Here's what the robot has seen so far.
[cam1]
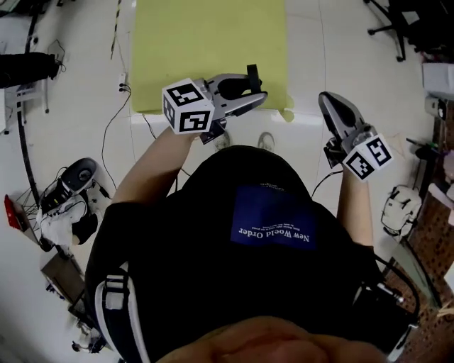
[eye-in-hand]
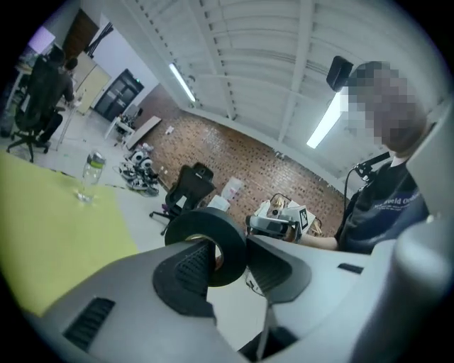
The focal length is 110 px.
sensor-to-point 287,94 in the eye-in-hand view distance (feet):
4.4
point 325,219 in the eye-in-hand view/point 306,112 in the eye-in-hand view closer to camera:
point 306,112 in the eye-in-hand view
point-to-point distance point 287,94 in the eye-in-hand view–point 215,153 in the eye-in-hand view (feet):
6.5
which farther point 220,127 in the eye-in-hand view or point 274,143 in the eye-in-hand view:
point 220,127 in the eye-in-hand view
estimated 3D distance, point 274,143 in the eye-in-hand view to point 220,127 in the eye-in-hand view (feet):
5.1
